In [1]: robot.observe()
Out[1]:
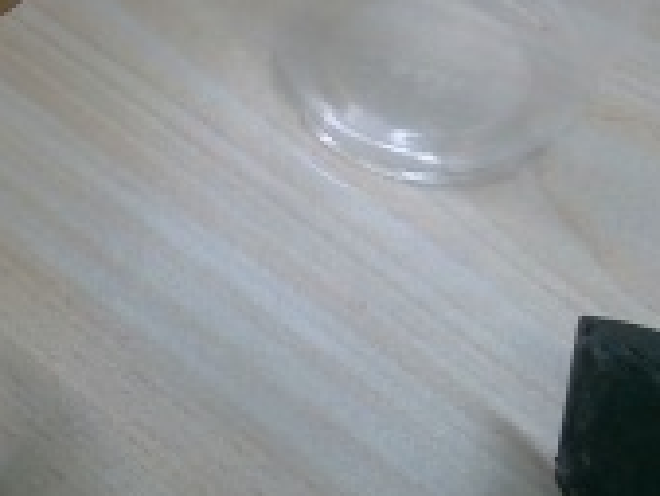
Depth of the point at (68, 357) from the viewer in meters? 0.109 m
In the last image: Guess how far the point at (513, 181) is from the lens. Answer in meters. 0.135 m
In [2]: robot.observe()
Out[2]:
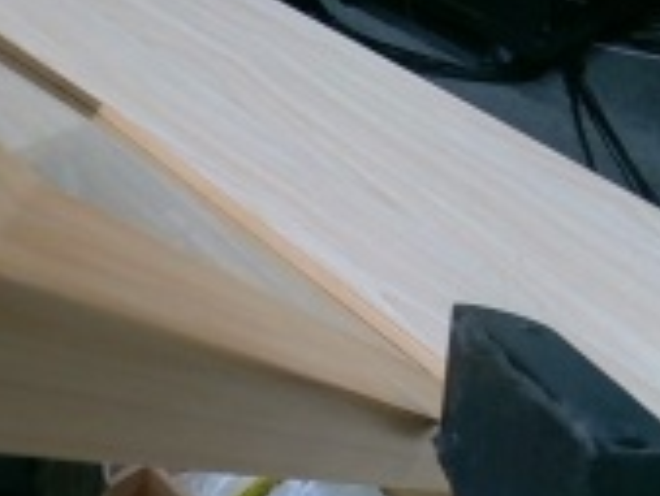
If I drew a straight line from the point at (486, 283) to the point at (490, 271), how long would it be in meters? 0.009 m
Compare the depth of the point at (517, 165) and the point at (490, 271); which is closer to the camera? the point at (490, 271)
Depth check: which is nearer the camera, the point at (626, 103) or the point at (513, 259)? the point at (513, 259)
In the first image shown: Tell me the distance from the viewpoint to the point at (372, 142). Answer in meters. 0.131 m
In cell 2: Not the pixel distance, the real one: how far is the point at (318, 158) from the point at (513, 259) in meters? 0.119 m
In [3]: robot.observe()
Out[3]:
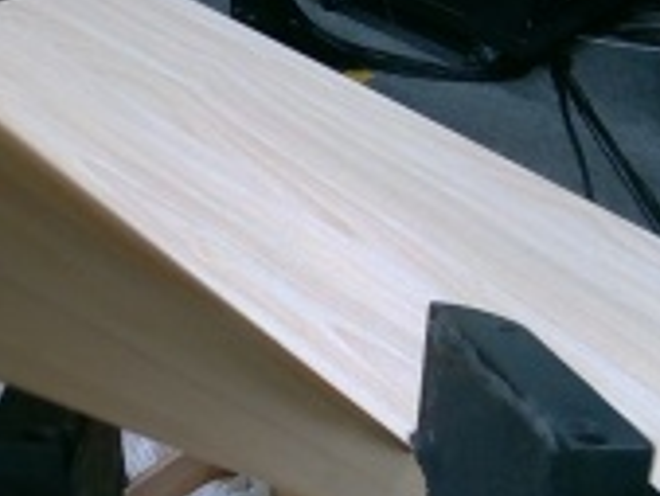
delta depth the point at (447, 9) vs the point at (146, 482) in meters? 1.565 m
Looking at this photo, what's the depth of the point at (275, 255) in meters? 0.416 m
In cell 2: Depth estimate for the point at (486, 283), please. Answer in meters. 0.423 m
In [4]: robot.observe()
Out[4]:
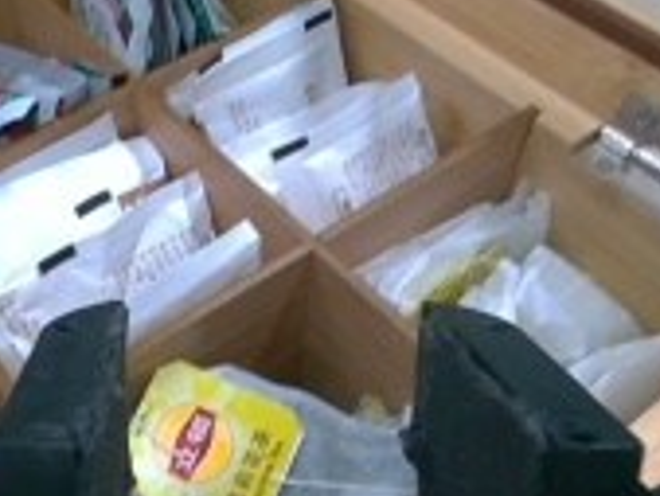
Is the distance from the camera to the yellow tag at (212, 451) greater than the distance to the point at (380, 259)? no
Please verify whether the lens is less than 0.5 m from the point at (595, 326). yes
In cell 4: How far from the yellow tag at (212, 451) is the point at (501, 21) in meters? 0.135 m
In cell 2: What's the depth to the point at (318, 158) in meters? 0.480 m
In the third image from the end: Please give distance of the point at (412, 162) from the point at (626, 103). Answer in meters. 1.508 m
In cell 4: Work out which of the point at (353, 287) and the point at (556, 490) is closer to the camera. the point at (556, 490)
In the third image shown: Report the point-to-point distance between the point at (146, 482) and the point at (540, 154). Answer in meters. 1.524 m
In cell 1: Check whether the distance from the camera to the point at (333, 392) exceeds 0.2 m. no
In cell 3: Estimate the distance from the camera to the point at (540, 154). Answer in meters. 1.670 m
